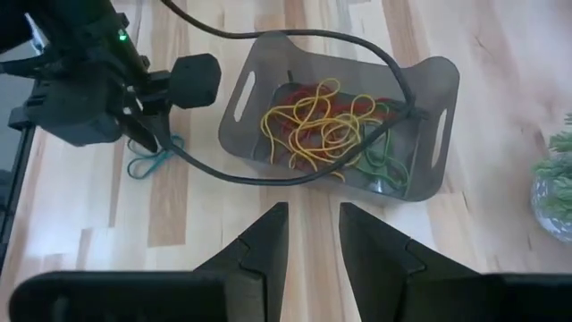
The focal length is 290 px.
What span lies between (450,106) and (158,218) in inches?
12.80

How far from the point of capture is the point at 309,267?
0.978 ft

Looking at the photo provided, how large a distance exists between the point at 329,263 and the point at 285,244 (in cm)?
22.8

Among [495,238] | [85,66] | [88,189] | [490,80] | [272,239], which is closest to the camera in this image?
[272,239]

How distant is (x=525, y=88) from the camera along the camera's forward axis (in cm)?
32.4

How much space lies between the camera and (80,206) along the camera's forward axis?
0.36 m

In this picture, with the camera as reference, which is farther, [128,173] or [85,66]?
[128,173]

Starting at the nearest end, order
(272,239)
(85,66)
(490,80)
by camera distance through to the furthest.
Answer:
(272,239), (85,66), (490,80)

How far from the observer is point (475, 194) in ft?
0.97

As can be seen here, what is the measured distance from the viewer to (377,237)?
76mm

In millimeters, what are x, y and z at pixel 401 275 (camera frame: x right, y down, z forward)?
(24, 23, 60)

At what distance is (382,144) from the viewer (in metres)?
0.33

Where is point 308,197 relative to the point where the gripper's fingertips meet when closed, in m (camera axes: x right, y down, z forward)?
(0.012, 0.018, 0.212)

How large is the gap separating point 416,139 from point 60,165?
1.464 ft

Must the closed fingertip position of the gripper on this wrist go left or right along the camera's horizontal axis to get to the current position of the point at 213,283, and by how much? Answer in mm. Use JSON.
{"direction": "left", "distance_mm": 20}

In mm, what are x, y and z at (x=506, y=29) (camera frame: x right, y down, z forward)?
(264, -164, 349)

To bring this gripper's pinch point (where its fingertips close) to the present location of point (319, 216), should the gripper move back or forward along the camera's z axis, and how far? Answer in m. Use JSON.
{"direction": "forward", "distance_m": 0.203}

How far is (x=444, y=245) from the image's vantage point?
28.6cm

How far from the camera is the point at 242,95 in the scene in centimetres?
30.1

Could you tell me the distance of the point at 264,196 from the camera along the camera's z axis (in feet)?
1.08

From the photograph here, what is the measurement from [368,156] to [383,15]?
0.20 m

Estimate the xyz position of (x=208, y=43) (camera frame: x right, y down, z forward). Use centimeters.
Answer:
(-11.2, -17.0, 40.7)

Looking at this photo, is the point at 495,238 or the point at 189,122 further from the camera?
the point at 189,122

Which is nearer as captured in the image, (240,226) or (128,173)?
(240,226)

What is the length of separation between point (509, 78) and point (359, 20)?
0.628 feet

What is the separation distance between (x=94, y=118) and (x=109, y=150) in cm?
19.1

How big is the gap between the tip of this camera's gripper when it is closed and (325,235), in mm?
206
